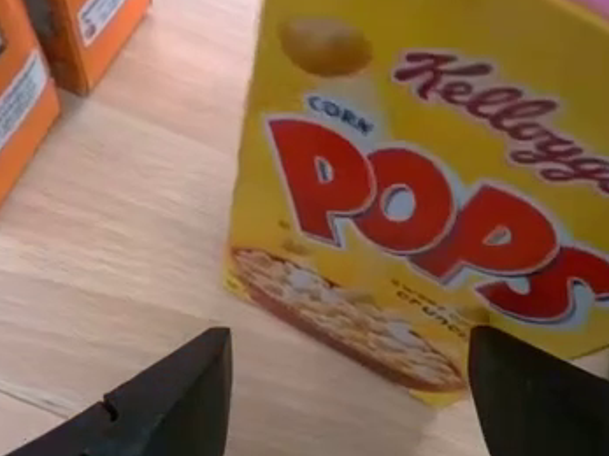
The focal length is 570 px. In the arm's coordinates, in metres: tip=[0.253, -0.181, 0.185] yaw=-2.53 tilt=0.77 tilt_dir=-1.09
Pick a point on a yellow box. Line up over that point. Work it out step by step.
Yellow box: pixel (469, 199)
Where the gripper would land: (319, 391)
Gap right in the picture ≈ 0.008 m
Gap up in the picture ≈ 0.011 m
Picture right, in the arm's axes = (cos(yaw), sin(yaw)) = (cos(-2.53), sin(-2.53)) = (-0.819, -0.574)
Picture up, in the arm's axes = (-sin(yaw), cos(yaw)) = (0.574, -0.819)
Move = gap right × picture right + gap up × picture up = 0.008 × (-0.819, -0.574) + 0.011 × (0.574, -0.819) = (0.000, -0.014) m
New position = tip + move = (0.253, -0.181) + (0.000, -0.014) = (0.253, -0.195) m
Length of the move = √(0.000² + (-0.014)²) = 0.014 m
Lined up before the move (within 0.02 m)? 0.014 < 0.02, so yes
